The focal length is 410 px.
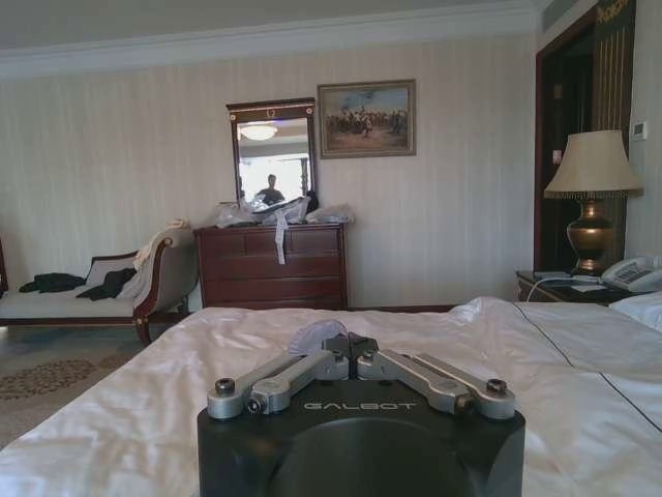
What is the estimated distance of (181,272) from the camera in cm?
329.4

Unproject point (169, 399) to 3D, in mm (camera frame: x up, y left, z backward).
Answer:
(-352, 372, -959)

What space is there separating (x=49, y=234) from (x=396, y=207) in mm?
3271

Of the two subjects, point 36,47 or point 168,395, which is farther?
point 36,47

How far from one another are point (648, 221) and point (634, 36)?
3.127 feet

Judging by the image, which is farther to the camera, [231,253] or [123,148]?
[123,148]

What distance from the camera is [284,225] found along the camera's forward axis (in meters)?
3.065

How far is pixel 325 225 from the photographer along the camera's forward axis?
10.057ft

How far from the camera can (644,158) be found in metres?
2.019

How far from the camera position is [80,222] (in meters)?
3.787

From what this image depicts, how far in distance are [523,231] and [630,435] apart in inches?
119.98

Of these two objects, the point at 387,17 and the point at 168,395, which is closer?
the point at 168,395

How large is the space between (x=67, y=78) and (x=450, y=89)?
3.369 m

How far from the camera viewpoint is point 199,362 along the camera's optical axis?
3.846 feet

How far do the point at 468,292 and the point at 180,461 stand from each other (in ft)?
10.464

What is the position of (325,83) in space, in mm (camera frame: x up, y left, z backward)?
(1420, 3, -3414)

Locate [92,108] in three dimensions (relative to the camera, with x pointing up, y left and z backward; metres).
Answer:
(1.295, 2.105, -3.631)

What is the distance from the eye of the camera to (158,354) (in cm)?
125.6

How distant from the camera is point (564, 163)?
2.122 m

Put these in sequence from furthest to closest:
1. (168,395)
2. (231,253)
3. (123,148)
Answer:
(123,148) > (231,253) > (168,395)

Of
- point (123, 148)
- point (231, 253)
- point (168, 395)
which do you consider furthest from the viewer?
point (123, 148)

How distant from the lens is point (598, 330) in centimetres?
113.9

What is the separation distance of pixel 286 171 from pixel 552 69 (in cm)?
225.1
